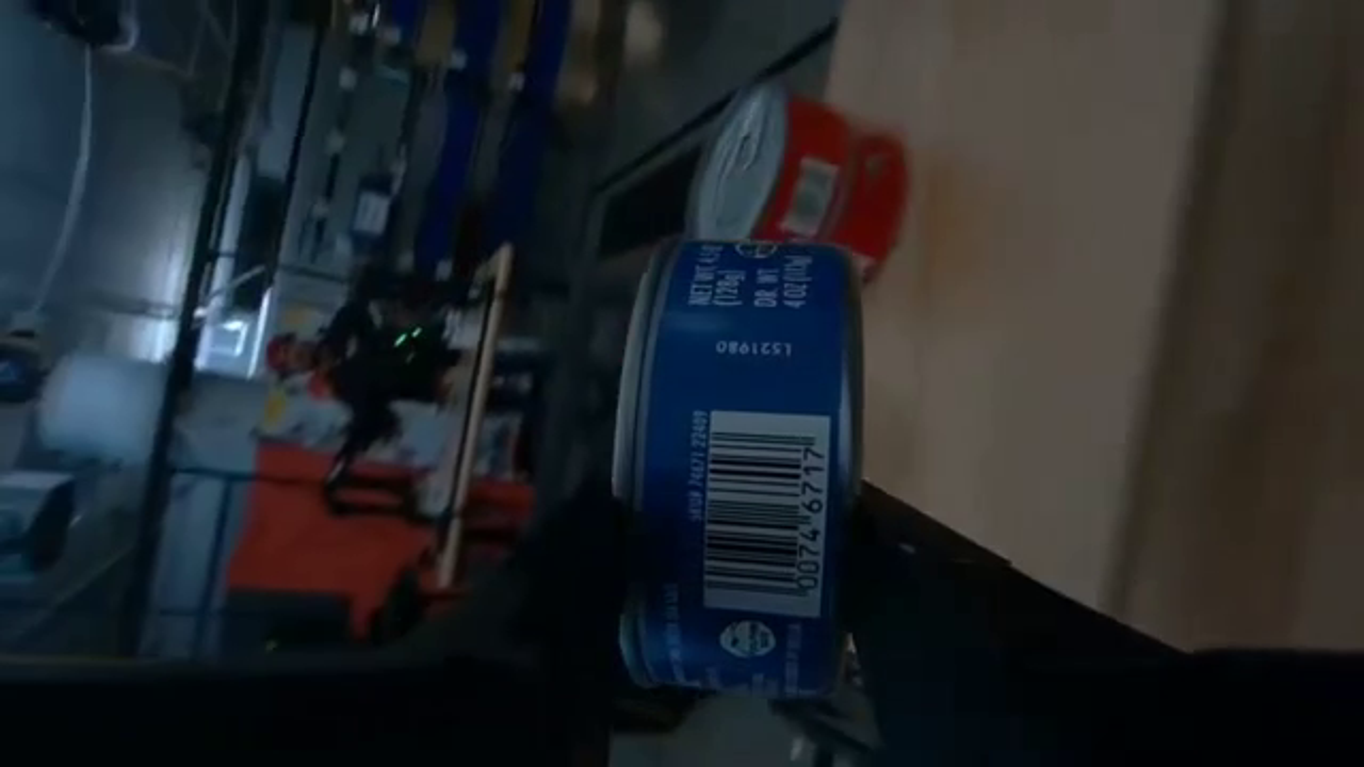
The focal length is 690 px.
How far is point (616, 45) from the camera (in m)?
4.17
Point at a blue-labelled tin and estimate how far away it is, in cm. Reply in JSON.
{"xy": [736, 478], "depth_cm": 9.1}
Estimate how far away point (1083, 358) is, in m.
0.20
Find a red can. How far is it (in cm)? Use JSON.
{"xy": [802, 180], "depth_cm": 27.1}
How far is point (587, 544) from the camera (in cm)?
7.8
